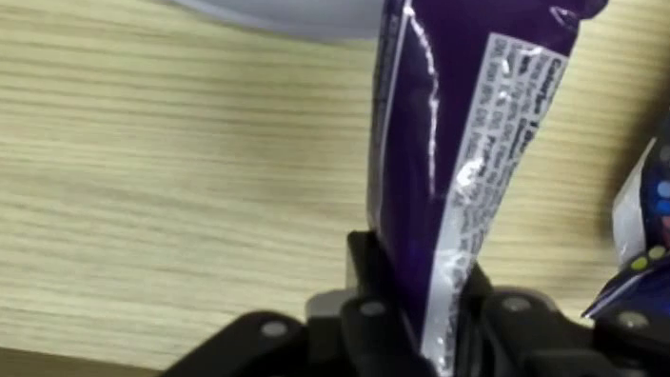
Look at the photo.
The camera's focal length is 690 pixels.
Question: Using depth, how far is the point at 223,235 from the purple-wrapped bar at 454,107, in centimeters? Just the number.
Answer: 12.6

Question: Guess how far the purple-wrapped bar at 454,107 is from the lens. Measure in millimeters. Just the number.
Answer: 127

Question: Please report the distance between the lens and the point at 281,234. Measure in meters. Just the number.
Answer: 0.237

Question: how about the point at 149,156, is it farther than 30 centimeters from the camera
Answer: Nope

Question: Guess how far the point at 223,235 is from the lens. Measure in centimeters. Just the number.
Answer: 23.4

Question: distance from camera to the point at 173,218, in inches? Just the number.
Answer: 9.0

